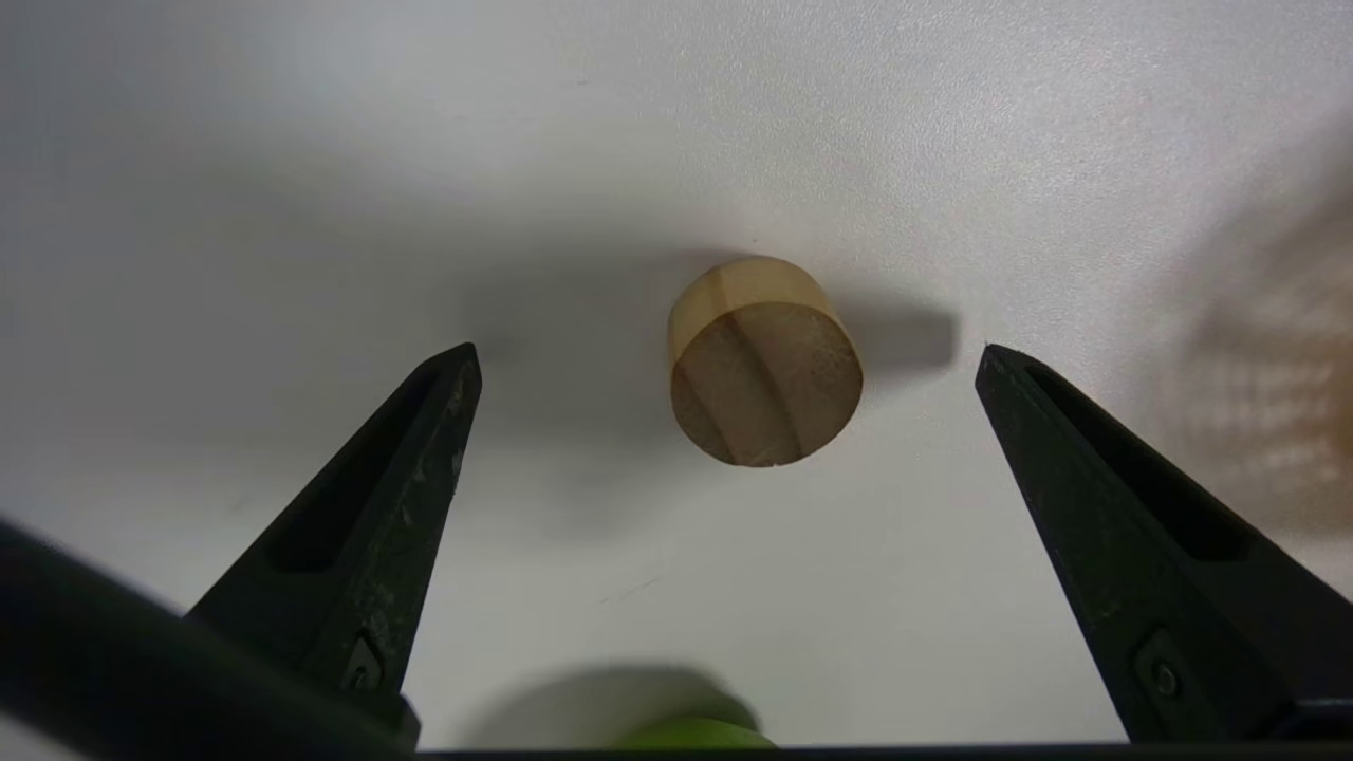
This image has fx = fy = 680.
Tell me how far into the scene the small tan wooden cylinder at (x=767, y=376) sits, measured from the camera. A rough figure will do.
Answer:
11 cm
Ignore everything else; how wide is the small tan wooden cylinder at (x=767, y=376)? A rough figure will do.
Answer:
3 cm
